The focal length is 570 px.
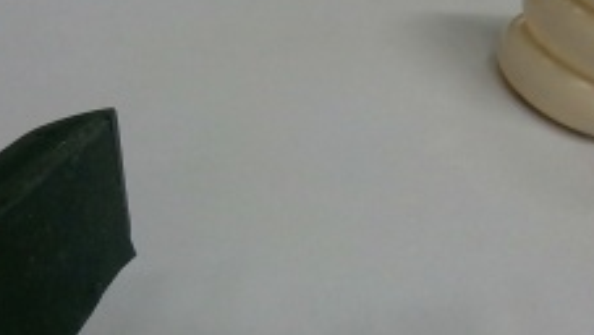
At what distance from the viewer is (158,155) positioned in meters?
0.22

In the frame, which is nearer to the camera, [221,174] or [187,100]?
[221,174]

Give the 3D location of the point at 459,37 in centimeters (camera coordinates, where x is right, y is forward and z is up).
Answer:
(10.4, 35.1, 8.3)

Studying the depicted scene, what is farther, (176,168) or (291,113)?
(291,113)

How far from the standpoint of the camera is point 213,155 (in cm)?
22.6

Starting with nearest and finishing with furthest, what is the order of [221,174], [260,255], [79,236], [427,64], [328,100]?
[79,236] < [260,255] < [221,174] < [328,100] < [427,64]

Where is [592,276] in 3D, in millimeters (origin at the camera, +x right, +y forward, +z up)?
(121, 226, -44)

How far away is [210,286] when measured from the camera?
18.5 cm

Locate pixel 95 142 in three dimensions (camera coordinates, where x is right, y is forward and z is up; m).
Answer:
(-0.027, 0.079, 0.004)

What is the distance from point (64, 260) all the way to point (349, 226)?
15.0 centimetres

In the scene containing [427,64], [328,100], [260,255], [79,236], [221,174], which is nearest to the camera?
[79,236]

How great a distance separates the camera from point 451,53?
0.33 meters

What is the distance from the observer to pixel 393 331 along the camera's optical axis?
188 mm

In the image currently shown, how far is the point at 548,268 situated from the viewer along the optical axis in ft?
0.73

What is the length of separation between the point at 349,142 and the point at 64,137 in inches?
7.20

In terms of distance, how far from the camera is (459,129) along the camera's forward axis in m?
0.28

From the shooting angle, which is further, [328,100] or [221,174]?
[328,100]

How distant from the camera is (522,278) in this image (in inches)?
8.53

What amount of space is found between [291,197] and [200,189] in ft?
0.11

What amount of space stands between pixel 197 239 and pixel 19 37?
128mm

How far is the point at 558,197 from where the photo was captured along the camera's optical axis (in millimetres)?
258

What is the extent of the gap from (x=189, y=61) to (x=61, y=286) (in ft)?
0.66

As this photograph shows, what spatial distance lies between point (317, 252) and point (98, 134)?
134 millimetres
